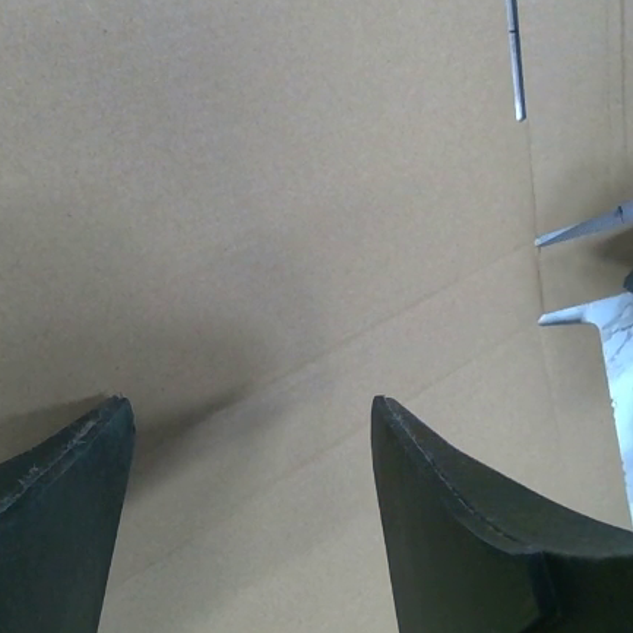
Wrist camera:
State the distance between the gripper fingertips and the cardboard at x=184, y=190.
~2.1 inches

